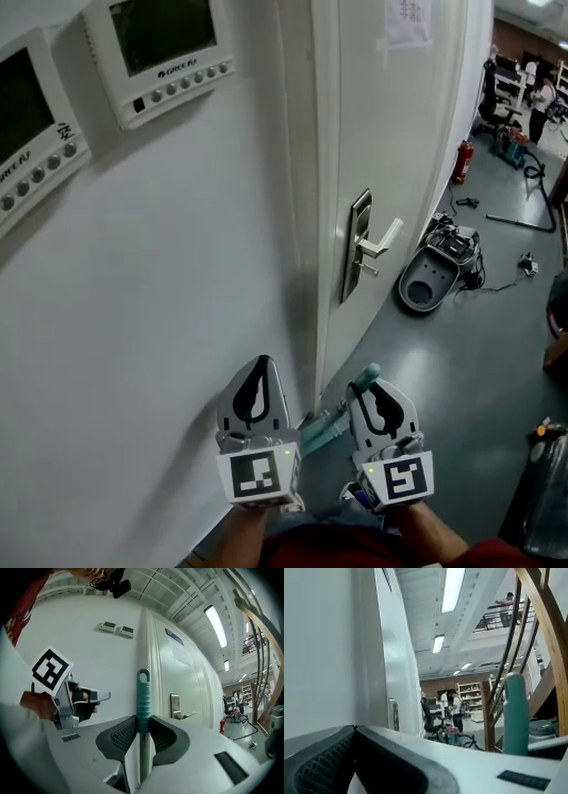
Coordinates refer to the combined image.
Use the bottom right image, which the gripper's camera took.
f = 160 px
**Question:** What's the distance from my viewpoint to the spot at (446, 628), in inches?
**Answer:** 156 inches.

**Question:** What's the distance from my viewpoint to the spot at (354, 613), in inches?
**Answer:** 9 inches.

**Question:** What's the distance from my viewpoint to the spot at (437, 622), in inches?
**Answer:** 140 inches.

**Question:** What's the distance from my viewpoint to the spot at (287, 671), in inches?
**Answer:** 3 inches.

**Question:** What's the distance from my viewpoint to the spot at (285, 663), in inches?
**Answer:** 3 inches.

